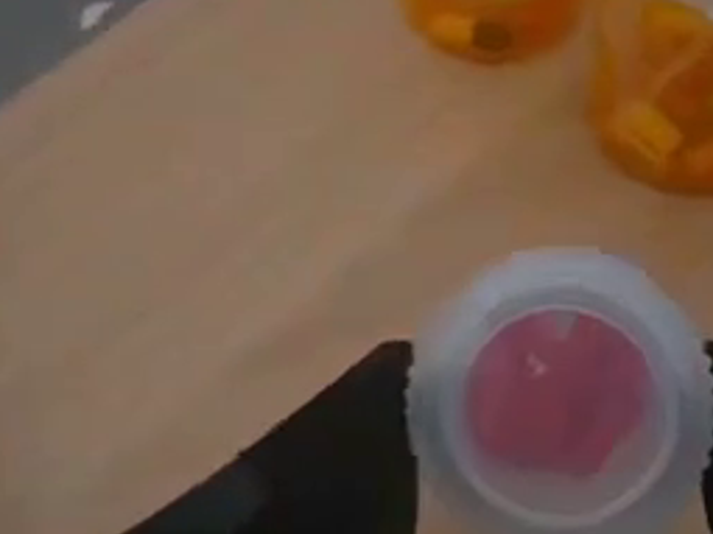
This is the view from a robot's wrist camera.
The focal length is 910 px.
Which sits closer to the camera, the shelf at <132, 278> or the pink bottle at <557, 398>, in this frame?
the pink bottle

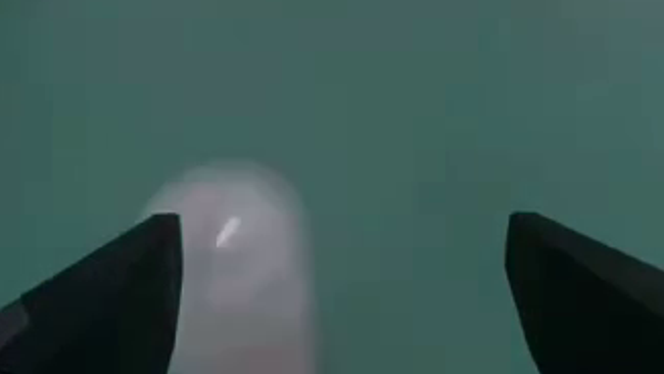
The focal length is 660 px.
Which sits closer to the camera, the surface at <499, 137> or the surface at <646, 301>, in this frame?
the surface at <646, 301>

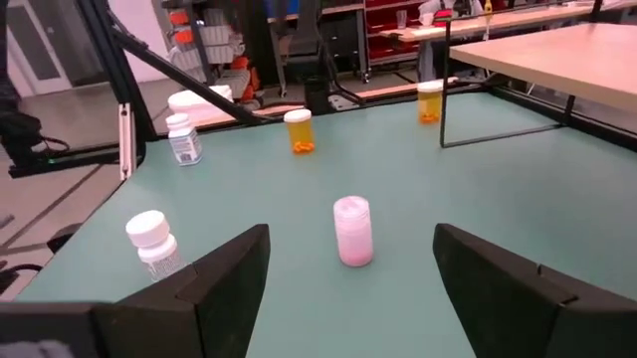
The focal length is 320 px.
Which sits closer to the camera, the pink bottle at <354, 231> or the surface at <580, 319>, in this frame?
the surface at <580, 319>

